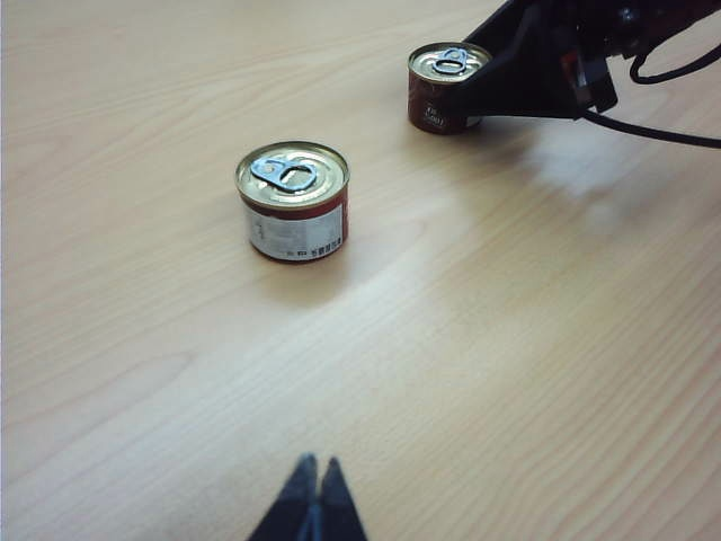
| the spot at (316, 391) camera depth | 208 millimetres |
| line length the spot at (16, 240) to the spot at (540, 27) | 293 millimetres |
| range to the spot at (16, 240) | 270 millimetres |
| depth of the spot at (420, 416) | 201 millimetres |
| the spot at (327, 232) camera depth | 249 millimetres |
| distance camera to the spot at (540, 27) | 262 millimetres |
